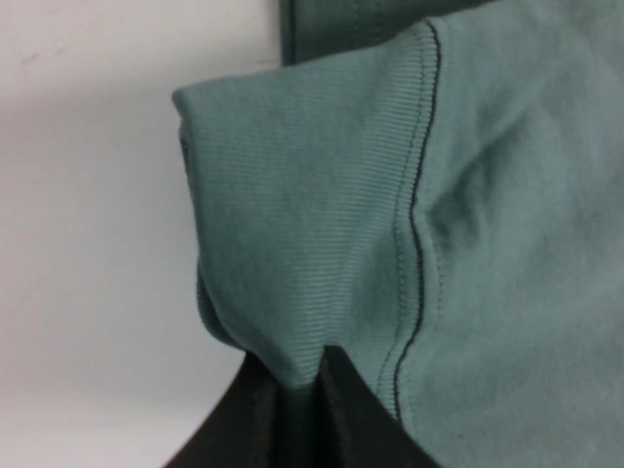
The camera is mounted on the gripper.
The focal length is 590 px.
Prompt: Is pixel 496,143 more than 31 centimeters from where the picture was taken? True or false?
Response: False

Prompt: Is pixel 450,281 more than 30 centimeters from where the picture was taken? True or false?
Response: False

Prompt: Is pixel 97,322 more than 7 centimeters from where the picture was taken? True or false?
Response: True

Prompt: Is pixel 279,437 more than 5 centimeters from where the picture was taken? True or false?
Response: True

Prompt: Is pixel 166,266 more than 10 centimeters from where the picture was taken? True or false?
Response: True

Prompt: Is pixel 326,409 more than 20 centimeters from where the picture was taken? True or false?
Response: False

